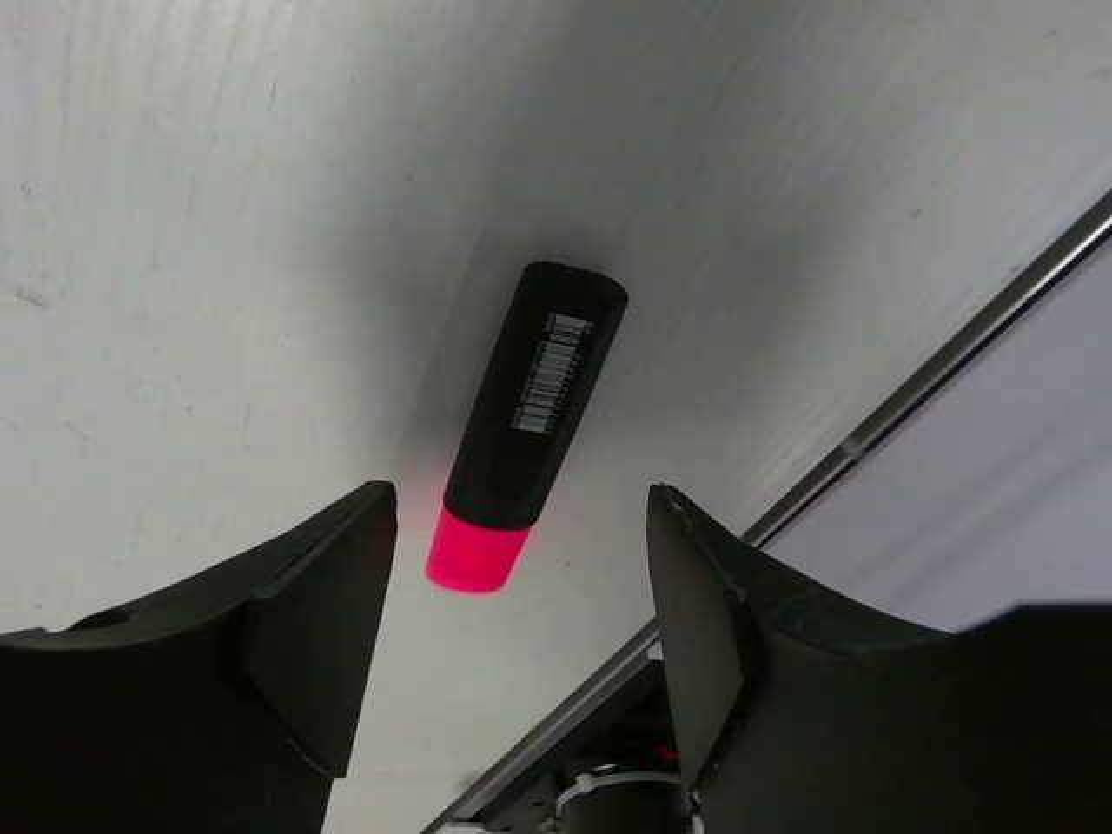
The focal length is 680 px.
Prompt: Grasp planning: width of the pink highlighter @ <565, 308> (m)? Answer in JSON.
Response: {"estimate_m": 0.025}

